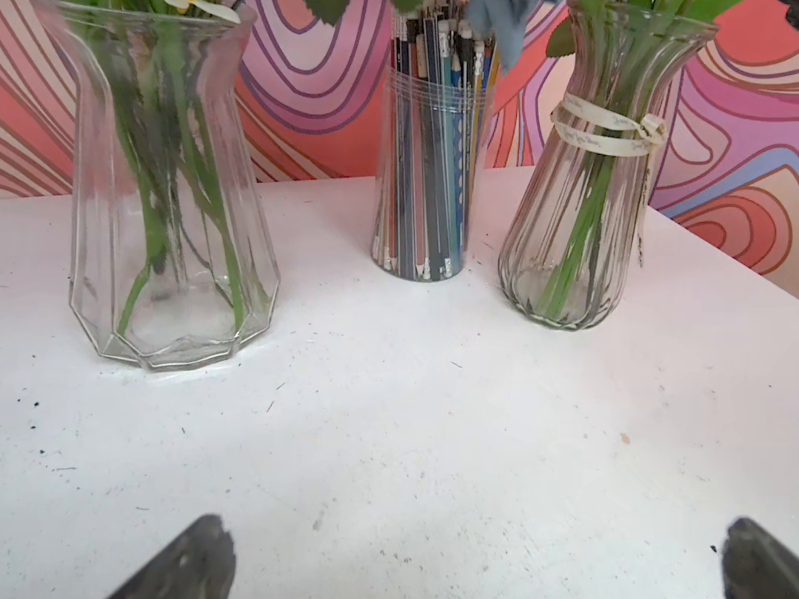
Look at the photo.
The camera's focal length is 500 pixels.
Of the vase located at (175,275) and the pencil cup located at (432,127), which has the smaller depth? the vase
Is the pencil cup located at (432,127) more than 10 cm in width? (Y/N) N
Can u tell how long the pencil cup located at (432,127) is 14.5 cm
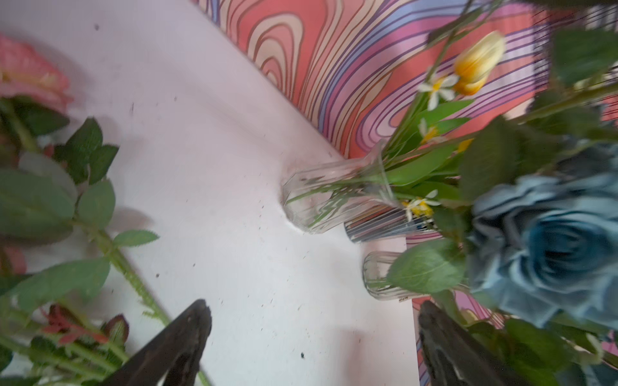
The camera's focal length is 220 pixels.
Is the leaf located at (428,270) more than 2 cm in width? (Y/N) Y
Can u tell how long the leaf located at (428,270) is 5.3 cm
